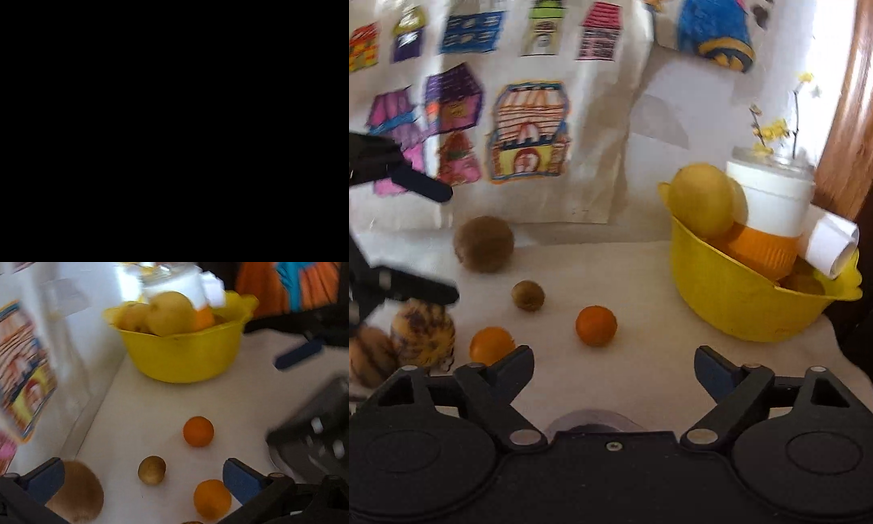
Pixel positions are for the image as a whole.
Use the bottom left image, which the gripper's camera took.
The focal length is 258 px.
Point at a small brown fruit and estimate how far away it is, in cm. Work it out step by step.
Pixel: (152, 470)
Edges: (138, 467), (165, 473)
Size in pixels = sqrt((165 - 138)^2 + (473 - 467)^2) = 28 px
Physical size: about 2.6 cm
Depth = focal length * physical size / size in pixels = 258 * 2.6 / 28 = 24.0 cm
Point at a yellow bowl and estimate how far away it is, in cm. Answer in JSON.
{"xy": [184, 352], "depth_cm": 29.8}
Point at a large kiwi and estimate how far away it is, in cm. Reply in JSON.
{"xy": [81, 501], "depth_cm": 20.0}
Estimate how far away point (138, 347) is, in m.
0.32
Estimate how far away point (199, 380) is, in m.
0.34
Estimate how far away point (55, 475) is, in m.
0.12
